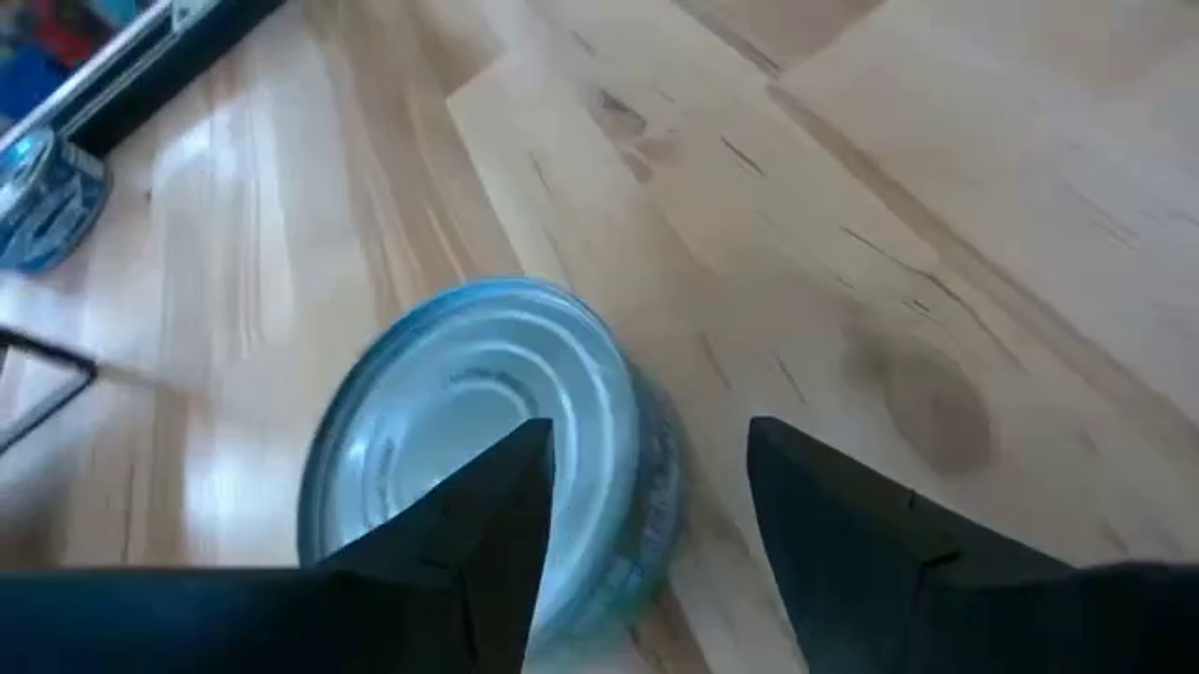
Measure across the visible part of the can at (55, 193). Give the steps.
Actual size ≈ 7.6 cm
Edges: (55, 135), (55, 264)
Size in pixels = 264 - 135 = 129 px
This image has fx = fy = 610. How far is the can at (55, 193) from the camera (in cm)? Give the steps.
Distance from the camera = focal length · actual size / size in pixels = 610 · 7.6 / 129 = 35.9 cm
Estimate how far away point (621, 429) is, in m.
0.113
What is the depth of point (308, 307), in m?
0.230
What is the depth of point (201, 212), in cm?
30.4
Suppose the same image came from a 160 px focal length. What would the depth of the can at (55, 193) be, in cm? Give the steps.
Distance from the camera = focal length · actual size / size in pixels = 160 · 7.6 / 129 = 9.4 cm
